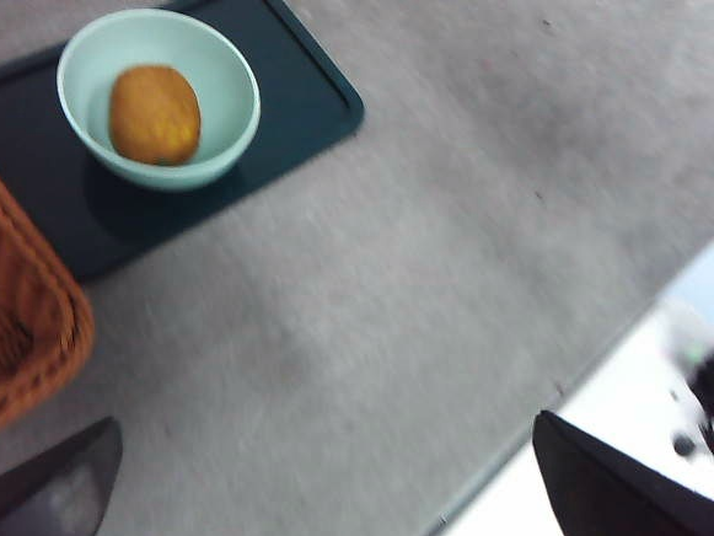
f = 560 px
Question: Approach-axis distance from fingertips to the teal-green bowl at <220, 76>, please. (in cm) Use a full sentence.
Answer: Along the tool axis, the teal-green bowl at <220, 76> sits beyond the tool tip by 31.6 cm.

Question: Sideways adjustment for the teal-green bowl at <220, 76> (cm)? Use a full sentence.
Answer: I need to move sideways to line up with the teal-green bowl at <220, 76>, and the move is 7.8 cm left.

Question: How far apart sideways are the gripper tips and the orange-brown fruit at <156, 112>, and in what direction (cm)? Use a full sentence.
Answer: The left/right displacement of the orange-brown fruit at <156, 112> relative to the tool tip is 11.1 cm left.

Question: Along the line the hand is pointing, how far ahead of the fingertips does the orange-brown fruit at <156, 112> lie (cm)? Use a full sentence.
Answer: The approach depth from the fingertips to the orange-brown fruit at <156, 112> is about 26.8 cm.

